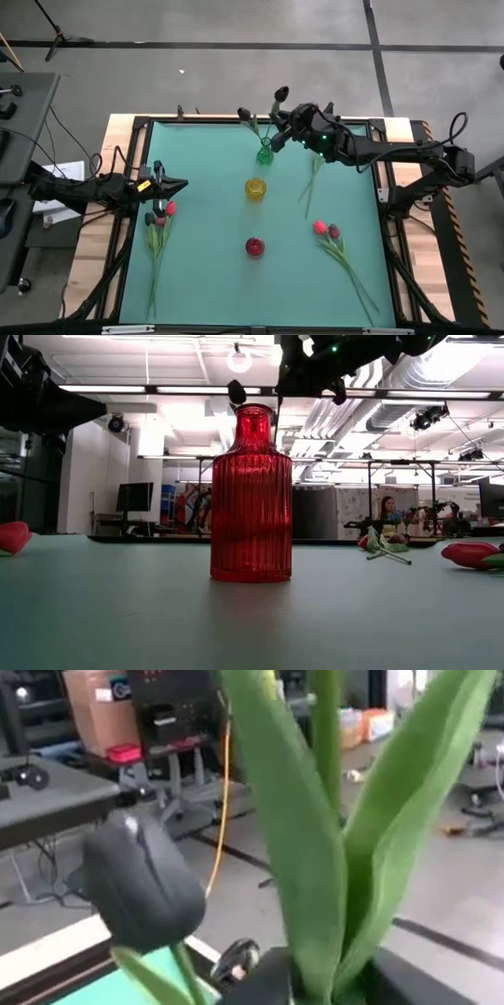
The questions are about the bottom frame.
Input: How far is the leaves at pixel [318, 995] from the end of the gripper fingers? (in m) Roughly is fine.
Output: 0.01 m
